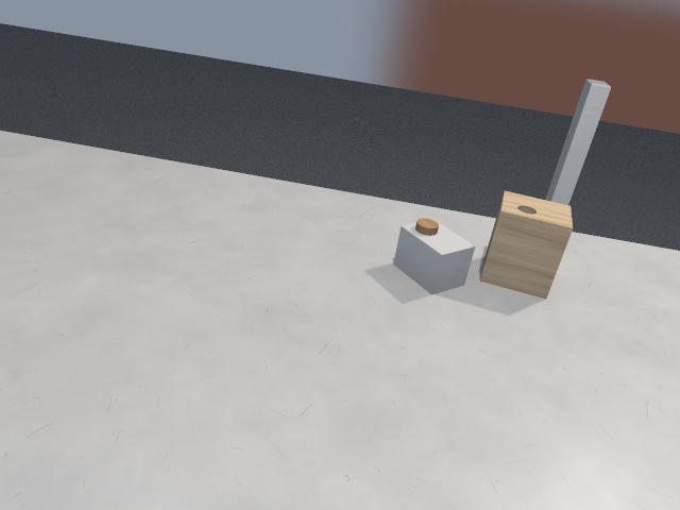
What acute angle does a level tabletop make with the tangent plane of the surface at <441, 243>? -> 0°
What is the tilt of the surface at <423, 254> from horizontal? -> 90°
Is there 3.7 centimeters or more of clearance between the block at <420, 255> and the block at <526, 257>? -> no
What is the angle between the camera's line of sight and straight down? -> 60°
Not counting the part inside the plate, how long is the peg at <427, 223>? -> 0.8 centimeters
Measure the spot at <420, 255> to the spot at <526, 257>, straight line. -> 10.4 centimeters
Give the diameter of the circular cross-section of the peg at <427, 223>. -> 2.2 centimeters
